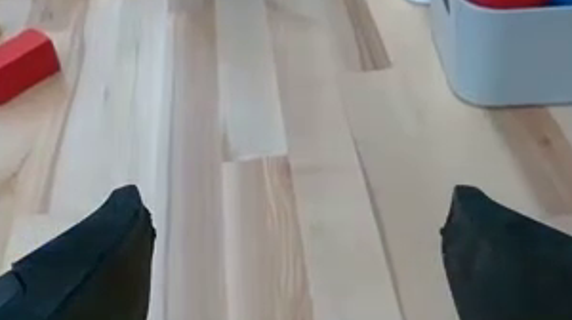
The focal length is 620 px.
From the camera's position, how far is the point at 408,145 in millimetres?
409

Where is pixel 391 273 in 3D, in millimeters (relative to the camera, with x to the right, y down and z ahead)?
(56, 60, 342)

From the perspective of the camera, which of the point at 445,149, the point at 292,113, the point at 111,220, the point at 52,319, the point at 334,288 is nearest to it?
the point at 52,319

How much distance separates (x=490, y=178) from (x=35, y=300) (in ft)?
1.16

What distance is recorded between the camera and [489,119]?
0.42m

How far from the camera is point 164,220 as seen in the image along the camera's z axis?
14.77 inches

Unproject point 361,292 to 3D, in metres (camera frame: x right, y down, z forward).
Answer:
(0.039, 0.069, 0.334)

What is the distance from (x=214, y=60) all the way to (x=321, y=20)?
10.0cm

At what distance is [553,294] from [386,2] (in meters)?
0.48

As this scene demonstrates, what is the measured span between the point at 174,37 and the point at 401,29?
0.618 feet

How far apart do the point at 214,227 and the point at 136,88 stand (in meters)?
0.15

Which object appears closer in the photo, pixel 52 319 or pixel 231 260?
pixel 52 319

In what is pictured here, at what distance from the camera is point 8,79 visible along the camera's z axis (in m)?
0.46

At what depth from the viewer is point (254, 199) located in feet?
1.26

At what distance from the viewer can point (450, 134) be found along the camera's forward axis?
415 mm

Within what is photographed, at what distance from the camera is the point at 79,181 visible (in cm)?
40.1

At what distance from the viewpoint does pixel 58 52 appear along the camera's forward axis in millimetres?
511

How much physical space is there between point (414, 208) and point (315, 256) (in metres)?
0.07

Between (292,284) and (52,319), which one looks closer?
(52,319)

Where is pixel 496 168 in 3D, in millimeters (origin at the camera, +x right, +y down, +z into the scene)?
(129, 5, 392)

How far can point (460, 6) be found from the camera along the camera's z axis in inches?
15.00

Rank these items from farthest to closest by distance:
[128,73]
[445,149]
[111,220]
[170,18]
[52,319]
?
[170,18] > [128,73] > [445,149] > [111,220] > [52,319]

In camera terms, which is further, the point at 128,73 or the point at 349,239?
the point at 128,73
